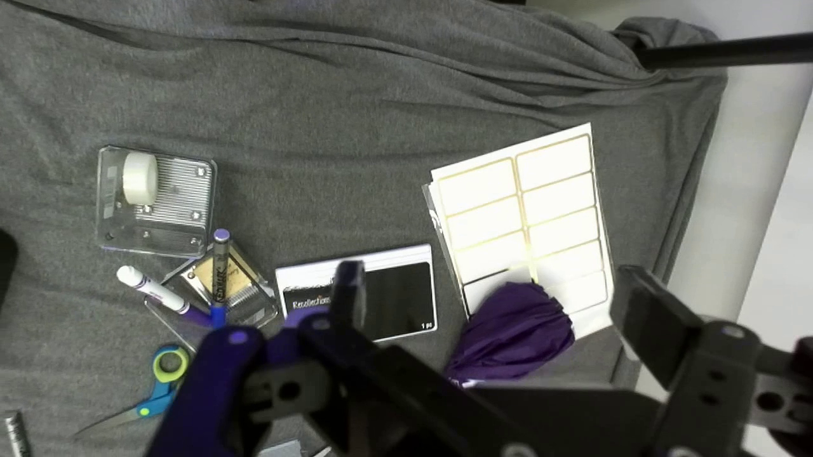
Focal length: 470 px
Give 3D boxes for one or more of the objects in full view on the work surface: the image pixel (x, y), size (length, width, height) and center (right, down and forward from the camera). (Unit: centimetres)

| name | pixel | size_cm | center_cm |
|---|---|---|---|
| clear plastic tray | [178, 224] | [12.1, 9.8, 6.3] | [-26.2, -2.2, 49.6] |

